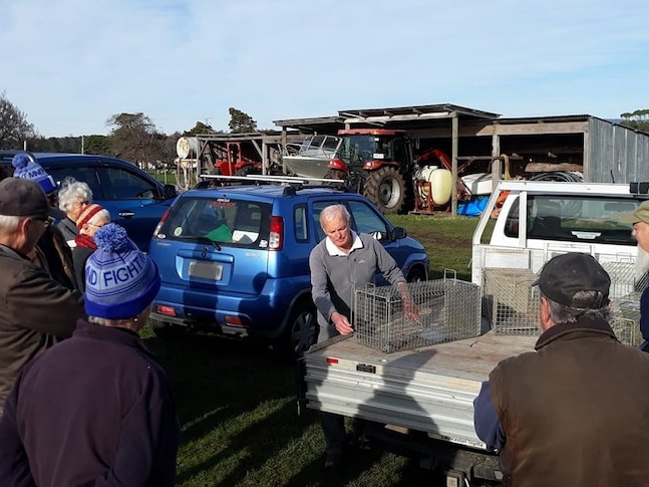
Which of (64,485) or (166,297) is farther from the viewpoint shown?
(166,297)

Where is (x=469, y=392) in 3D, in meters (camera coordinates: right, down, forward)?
(0.73, 0.75, 3.69)

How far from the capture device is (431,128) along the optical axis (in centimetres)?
2646

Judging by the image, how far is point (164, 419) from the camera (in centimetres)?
212

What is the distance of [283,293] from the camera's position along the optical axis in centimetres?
683

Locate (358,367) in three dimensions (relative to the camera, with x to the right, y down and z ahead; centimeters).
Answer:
(19, 68, 405)

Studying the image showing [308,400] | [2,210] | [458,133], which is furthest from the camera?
[458,133]

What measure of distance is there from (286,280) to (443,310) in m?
2.42

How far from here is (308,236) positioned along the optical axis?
7.25 metres

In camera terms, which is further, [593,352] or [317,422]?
[317,422]

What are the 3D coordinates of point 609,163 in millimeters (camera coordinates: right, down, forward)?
(9524, -2683, 24538)

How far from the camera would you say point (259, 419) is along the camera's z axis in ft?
19.1

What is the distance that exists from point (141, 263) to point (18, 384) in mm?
513

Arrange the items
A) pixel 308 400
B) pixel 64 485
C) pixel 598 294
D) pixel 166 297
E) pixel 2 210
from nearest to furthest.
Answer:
pixel 64 485 < pixel 598 294 < pixel 2 210 < pixel 308 400 < pixel 166 297

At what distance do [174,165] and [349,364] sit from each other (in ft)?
112

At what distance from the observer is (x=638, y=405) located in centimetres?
230

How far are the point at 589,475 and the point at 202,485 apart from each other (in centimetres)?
302

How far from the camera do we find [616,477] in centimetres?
229

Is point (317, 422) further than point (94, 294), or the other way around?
point (317, 422)

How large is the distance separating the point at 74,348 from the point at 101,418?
0.22m

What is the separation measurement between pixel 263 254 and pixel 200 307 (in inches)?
31.9

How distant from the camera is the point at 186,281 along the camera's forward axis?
7.19m

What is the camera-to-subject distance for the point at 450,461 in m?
4.06
